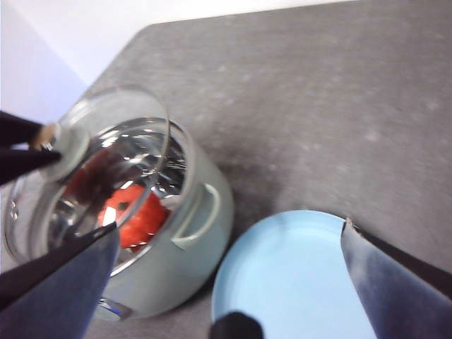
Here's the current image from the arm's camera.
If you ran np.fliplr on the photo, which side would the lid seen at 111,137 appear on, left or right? right
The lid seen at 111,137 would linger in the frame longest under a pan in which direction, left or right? left
